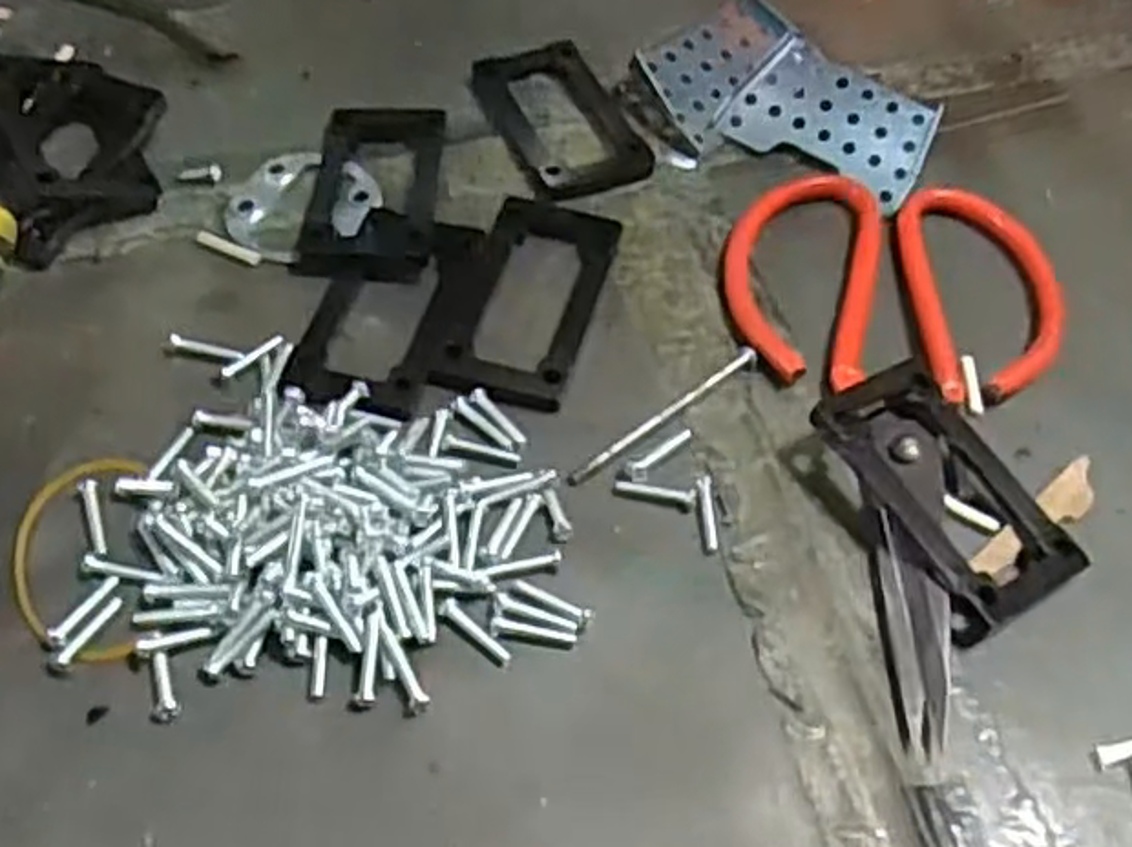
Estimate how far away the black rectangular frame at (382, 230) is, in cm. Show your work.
Opposite edges: (372, 108), (372, 280)
Real span ≈ 5.7 cm
Apparent span = 280 - 108 = 172 px
Focal length ≈ 1170 px
Distance from the camera = focal length × real span / apparent span = 1170 × 5.7 / 172 = 38.8 cm
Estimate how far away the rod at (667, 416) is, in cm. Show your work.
Opposite edges: (567, 483), (753, 351)
Real span ≈ 6.7 cm
Apparent span = √((753 - 567)² + (483 - 351)²) = 228 px
Distance from the camera = focal length × real span / apparent span = 1170 × 6.7 / 228 = 34.4 cm
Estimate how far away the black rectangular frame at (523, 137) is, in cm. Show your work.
Opposite edges: (515, 53), (607, 190)
Real span ≈ 5.9 cm
Apparent span = √((607 - 515)² + (190 - 53)²) = 165 px
Distance from the camera = focal length × real span / apparent span = 1170 × 5.9 / 165 = 41.8 cm
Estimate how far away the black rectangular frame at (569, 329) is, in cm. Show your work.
Opposite edges: (568, 208), (496, 401)
Real span ≈ 6.5 cm
Apparent span = √((568 - 496)² + (401 - 208)²) = 206 px
Distance from the camera = focal length × real span / apparent span = 1170 × 6.5 / 206 = 36.9 cm
